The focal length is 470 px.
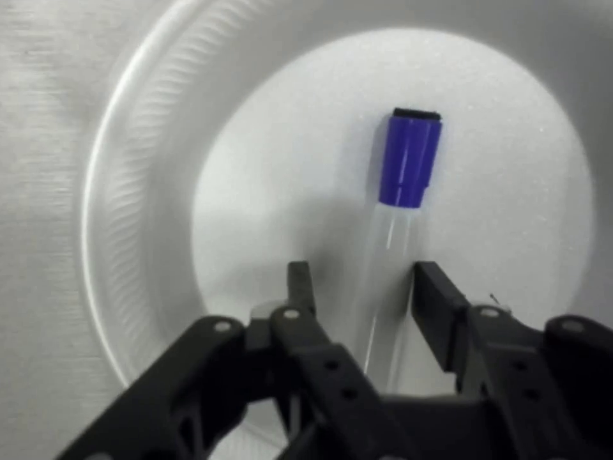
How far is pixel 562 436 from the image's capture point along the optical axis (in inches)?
3.10

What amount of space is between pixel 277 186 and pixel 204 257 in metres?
0.039

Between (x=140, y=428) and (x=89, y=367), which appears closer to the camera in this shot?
(x=140, y=428)

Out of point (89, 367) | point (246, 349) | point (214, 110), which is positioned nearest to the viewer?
point (246, 349)

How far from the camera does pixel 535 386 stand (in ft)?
0.308

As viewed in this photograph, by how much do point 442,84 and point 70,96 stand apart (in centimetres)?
13.1

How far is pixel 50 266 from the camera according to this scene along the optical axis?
0.178m

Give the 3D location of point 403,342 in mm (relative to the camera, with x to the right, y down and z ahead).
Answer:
(40, 47, 198)

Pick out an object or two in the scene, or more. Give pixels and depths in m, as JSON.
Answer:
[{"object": "white plate", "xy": [144, 191], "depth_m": 0.166}, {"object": "blue-capped marker", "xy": [395, 233], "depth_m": 0.181}]

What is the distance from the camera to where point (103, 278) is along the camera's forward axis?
6.69 inches

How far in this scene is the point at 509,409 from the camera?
3.39 inches

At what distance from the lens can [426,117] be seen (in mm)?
170

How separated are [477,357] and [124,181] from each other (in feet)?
0.410

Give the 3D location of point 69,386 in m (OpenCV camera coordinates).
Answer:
(-0.101, 0.067, 0.193)

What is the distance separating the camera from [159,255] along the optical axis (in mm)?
175

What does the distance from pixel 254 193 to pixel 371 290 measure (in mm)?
60

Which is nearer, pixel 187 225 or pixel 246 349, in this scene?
pixel 246 349

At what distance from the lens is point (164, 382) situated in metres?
0.097
